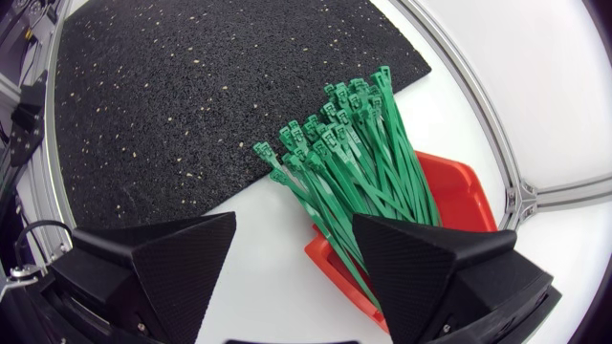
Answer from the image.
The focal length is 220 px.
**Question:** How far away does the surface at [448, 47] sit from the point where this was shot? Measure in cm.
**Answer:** It's roughly 30.9 centimeters from the lens.

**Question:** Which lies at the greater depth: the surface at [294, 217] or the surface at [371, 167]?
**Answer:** I think the surface at [294, 217].

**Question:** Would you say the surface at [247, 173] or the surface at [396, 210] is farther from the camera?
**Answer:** The surface at [247, 173] is the more distant one.

